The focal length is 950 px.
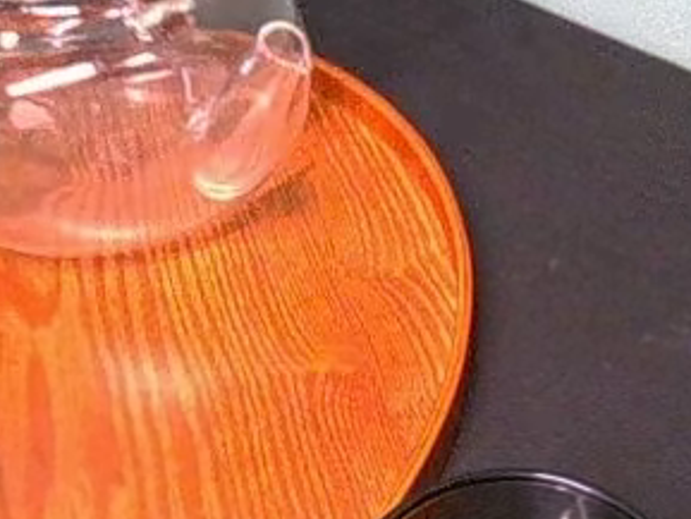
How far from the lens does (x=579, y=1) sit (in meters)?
0.431

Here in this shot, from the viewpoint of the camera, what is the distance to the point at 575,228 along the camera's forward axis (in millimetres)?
323

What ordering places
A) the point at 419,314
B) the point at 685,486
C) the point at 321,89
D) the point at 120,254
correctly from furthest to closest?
the point at 321,89 > the point at 120,254 > the point at 419,314 > the point at 685,486

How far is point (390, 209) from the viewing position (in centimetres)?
33.5

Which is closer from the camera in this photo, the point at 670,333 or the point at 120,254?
the point at 670,333

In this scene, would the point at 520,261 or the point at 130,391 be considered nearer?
the point at 130,391

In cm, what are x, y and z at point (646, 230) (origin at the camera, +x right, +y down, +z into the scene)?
(10.4, -1.0, 31.8)

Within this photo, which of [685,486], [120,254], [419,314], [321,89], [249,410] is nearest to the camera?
[685,486]

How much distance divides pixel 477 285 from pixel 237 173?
8.3 centimetres

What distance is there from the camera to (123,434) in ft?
0.894

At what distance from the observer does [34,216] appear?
307 mm

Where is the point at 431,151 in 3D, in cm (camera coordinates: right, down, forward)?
(3.3, -4.1, 36.3)

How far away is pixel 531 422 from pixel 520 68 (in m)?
0.191

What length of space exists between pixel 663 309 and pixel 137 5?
0.181 m

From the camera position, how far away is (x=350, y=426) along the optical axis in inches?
10.43

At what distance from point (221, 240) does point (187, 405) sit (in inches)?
2.86

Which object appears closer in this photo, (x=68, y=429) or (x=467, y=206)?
(x=68, y=429)

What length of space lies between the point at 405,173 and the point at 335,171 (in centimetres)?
2.6

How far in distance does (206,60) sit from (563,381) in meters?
0.142

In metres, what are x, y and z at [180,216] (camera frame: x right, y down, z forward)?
(-0.051, -0.013, 0.310)

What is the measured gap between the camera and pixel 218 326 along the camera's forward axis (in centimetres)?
30.1

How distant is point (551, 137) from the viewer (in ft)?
1.194

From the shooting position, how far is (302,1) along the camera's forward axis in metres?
0.462
